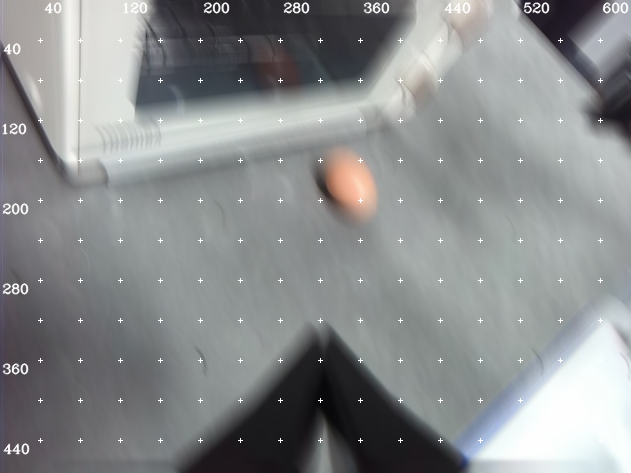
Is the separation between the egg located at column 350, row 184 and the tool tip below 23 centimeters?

No

